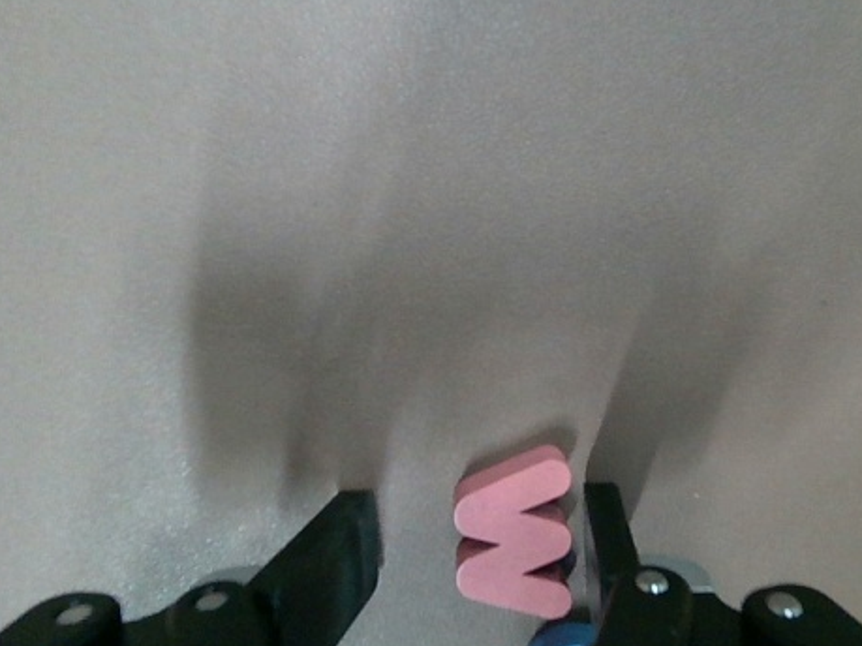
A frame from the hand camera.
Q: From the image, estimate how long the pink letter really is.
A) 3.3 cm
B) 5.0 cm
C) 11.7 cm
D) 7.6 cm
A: A)
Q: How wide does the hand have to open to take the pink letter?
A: 2.3 cm
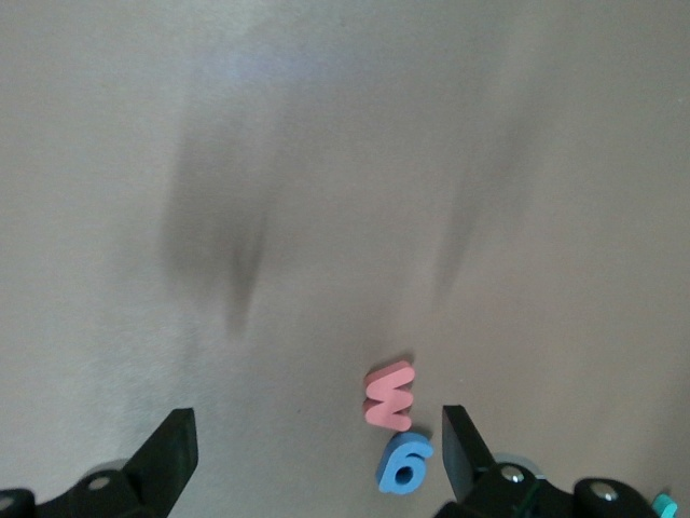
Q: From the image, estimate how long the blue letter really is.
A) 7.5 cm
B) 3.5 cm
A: B)
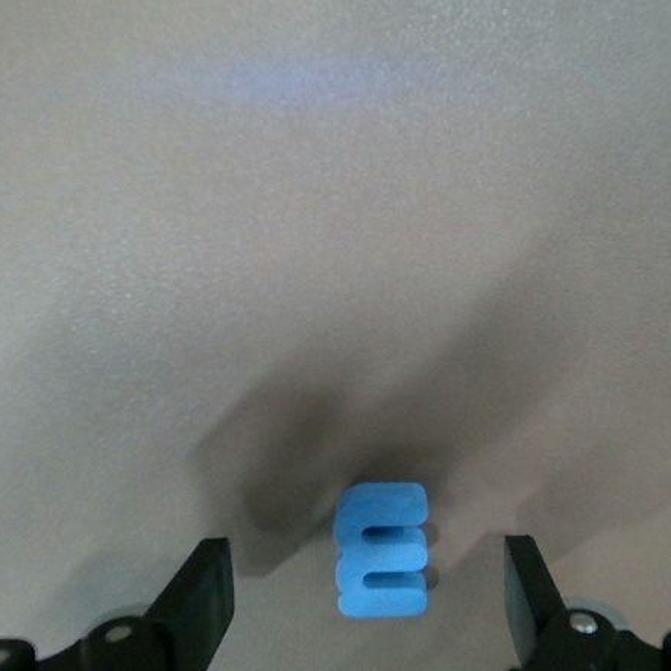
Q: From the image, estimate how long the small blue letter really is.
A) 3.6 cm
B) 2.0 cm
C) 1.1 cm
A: A)
